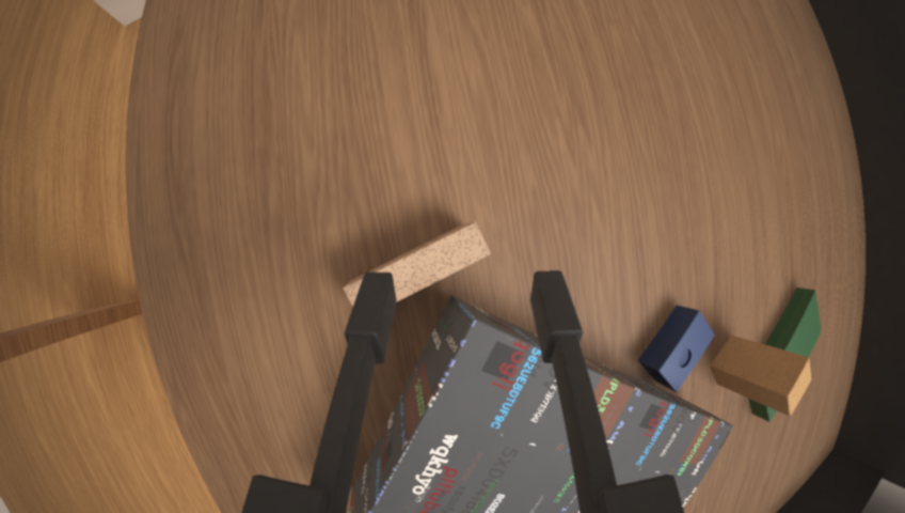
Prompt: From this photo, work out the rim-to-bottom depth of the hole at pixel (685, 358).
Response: 4 millimeters

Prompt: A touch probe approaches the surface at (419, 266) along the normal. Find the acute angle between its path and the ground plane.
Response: 90°

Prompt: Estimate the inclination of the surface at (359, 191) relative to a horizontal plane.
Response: 0°

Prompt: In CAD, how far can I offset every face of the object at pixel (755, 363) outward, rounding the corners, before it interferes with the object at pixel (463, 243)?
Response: 274 millimeters

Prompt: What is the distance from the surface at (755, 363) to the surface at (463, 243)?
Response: 300 millimeters

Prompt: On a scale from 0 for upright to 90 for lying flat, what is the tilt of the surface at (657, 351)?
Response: 0°

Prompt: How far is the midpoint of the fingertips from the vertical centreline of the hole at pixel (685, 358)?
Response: 220 millimeters

